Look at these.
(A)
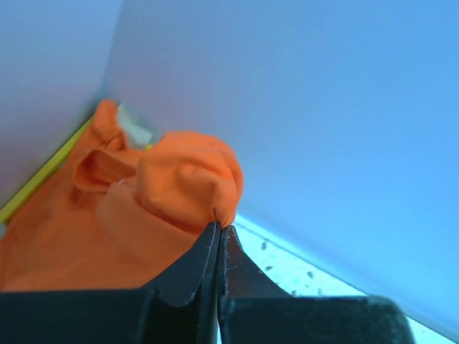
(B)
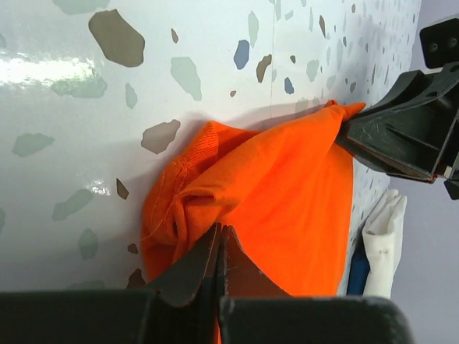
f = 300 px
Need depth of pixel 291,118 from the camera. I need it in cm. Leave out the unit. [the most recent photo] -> 21.5
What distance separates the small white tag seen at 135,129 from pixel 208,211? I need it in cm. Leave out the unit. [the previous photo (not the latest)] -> 43.9
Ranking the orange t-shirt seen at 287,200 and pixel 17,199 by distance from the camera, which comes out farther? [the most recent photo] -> orange t-shirt seen at 287,200
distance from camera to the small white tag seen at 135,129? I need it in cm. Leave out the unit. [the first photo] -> 54.8
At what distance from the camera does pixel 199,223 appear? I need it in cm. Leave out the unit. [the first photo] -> 15.0
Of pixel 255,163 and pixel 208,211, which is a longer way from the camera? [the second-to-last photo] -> pixel 255,163
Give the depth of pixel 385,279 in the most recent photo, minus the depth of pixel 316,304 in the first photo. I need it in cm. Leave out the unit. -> 41.4
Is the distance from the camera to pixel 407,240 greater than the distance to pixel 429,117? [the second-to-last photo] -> Yes.
